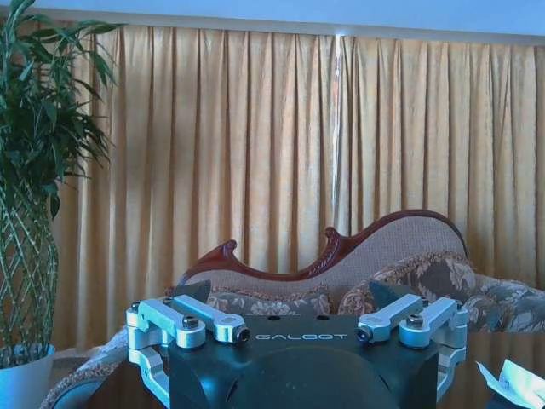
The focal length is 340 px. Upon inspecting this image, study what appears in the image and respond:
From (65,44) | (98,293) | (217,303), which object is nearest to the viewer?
(217,303)

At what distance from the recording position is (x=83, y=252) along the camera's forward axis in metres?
2.296

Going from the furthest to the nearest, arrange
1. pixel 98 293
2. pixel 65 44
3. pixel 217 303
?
pixel 98 293 → pixel 65 44 → pixel 217 303

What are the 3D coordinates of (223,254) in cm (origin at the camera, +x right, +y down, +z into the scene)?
(-27.7, 25.1, 185.4)

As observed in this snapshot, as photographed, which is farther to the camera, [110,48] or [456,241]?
[110,48]

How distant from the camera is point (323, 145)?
8.008ft

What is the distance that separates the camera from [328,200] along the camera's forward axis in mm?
2444

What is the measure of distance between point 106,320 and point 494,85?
3.371 m

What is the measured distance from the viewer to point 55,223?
2260mm

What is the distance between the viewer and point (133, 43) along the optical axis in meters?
2.347

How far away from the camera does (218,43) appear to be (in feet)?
7.854

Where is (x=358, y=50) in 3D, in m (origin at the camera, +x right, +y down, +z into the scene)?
(0.638, -1.184, 2.497)

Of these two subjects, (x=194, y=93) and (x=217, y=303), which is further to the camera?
(x=194, y=93)

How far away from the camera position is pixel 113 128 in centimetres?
233.3

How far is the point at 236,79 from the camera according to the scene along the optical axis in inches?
94.68

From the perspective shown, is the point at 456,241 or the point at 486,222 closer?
the point at 456,241

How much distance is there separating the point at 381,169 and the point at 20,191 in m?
2.234

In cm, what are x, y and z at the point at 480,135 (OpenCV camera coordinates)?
(159.9, -57.0, 257.1)

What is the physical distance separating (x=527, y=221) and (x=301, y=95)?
1.981 metres

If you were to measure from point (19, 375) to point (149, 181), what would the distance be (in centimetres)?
130.5

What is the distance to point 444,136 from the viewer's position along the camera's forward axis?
2.534 metres

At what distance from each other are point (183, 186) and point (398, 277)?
154.0 cm

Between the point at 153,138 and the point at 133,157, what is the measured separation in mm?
194
